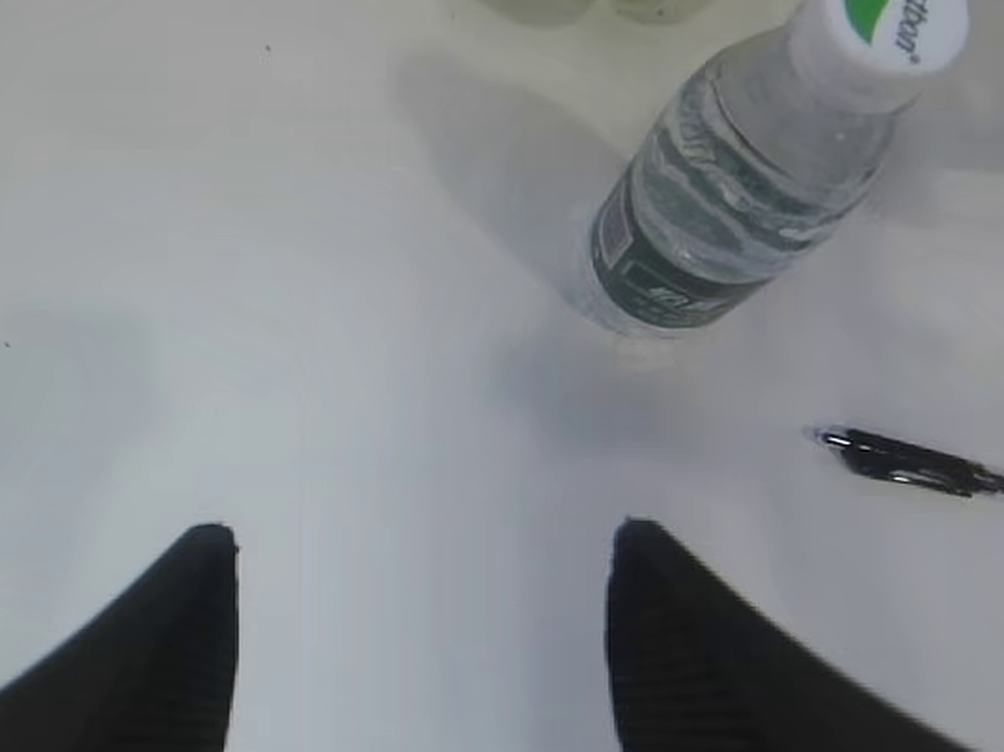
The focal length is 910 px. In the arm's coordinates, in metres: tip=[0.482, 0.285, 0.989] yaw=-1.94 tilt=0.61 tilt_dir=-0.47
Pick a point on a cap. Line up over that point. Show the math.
Cap: at (881, 27)
Where the gripper would land: (376, 576)
Offset right in the image ≈ 0.099 m
Offset up in the image ≈ 0.113 m
Image right, in the arm's axes = (cos(yaw), sin(yaw)) = (cos(-1.94), sin(-1.94)) = (-0.361, -0.933)
Image up, in the arm's axes = (-sin(yaw), cos(yaw)) = (0.933, -0.361)
Move = offset right × image right + offset up × image up = 0.099 × (-0.361, -0.933) + 0.113 × (0.933, -0.361) = (0.070, -0.133) m
Target = tip + move = (0.482, 0.285) + (0.070, -0.133) = (0.552, 0.152) m
Length of the move = √(0.070² + (-0.133)²) = 0.150 m
Lined up before moving (within 0.02 m)? 0.150 ≥ 0.02, so no
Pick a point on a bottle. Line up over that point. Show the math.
Bottle: at (773, 139)
Where the gripper would land: (376, 576)
Offset right in the image ≈ 0.092 m
Offset up in the image ≈ 0.105 m
Image right, in the arm's axes = (cos(yaw), sin(yaw)) = (cos(-1.94), sin(-1.94)) = (-0.361, -0.933)
Image up, in the arm's axes = (-sin(yaw), cos(yaw)) = (0.933, -0.361)
Move = offset right × image right + offset up × image up = 0.092 × (-0.361, -0.933) + 0.105 × (0.933, -0.361) = (0.065, -0.124) m
Target = tip + move = (0.482, 0.285) + (0.065, -0.124) = (0.547, 0.161) m
Length of the move = √(0.065² + (-0.124)²) = 0.140 m
Lined up before moving (within 0.02 m)? 0.140 ≥ 0.02, so no
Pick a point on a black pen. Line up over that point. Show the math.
Black pen: at (874, 456)
Where the gripper would land: (376, 576)
Offset right in the image ≈ 0.185 m
Offset up in the image ≈ 0.045 m
Image right, in the arm's axes = (cos(yaw), sin(yaw)) = (cos(-1.94), sin(-1.94)) = (-0.361, -0.933)
Image up, in the arm's axes = (-sin(yaw), cos(yaw)) = (0.933, -0.361)
Move = offset right × image right + offset up × image up = 0.185 × (-0.361, -0.933) + 0.045 × (0.933, -0.361) = (-0.025, -0.189) m
Target = tip + move = (0.482, 0.285) + (-0.025, -0.189) = (0.457, 0.096) m
Length of the move = √((-0.025)² + (-0.189)²) = 0.191 m
Lined up before moving (within 0.02 m)? 0.191 ≥ 0.02, so no
